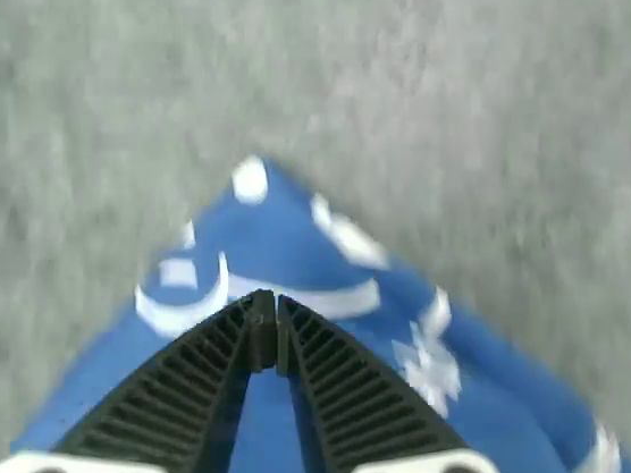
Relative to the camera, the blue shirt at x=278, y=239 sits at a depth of 15 cm.
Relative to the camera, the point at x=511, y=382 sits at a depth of 16 cm.
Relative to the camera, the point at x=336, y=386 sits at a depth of 10 cm.
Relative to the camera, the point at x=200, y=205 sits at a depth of 16 cm.
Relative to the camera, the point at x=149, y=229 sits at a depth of 16 cm.
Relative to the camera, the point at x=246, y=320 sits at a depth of 12 cm.
